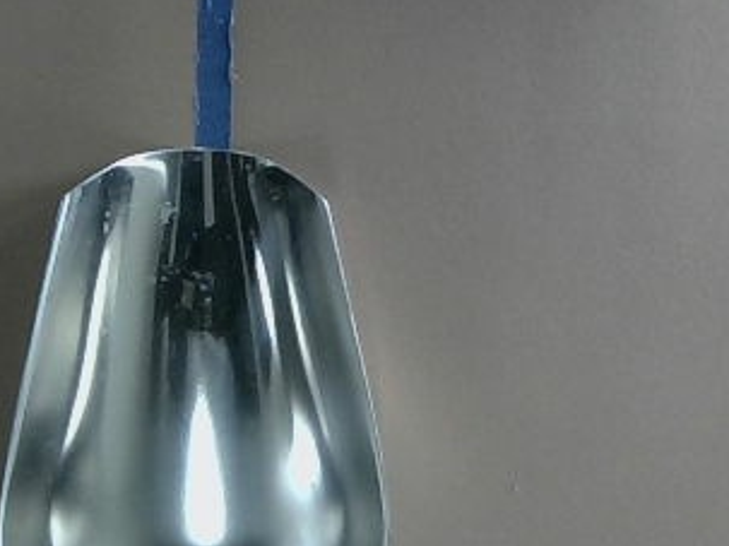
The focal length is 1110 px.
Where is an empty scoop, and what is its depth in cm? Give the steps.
Pixel: (196, 441)
Opposite edges: (12, 424), (380, 471)
Span in pixels = √((380 - 12)² + (471 - 424)²) = 371 px
Actual span ≈ 9.6 cm
Distance from the camera = focal length × actual span / span in pixels = 1110 × 9.6 / 371 = 28.7 cm
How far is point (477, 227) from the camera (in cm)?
31.8
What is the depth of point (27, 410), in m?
0.287
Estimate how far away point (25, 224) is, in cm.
31.3
